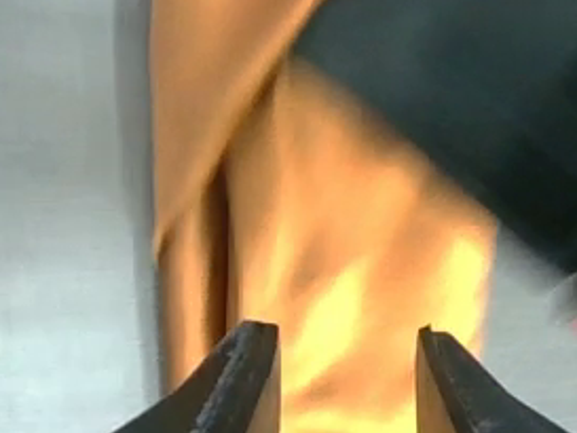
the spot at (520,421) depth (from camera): 0.095 meters.
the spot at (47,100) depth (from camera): 0.182 meters.
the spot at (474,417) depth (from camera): 0.097 meters.
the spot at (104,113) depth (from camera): 0.187 meters.
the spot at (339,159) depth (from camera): 0.192 meters.
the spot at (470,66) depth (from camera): 0.156 meters.
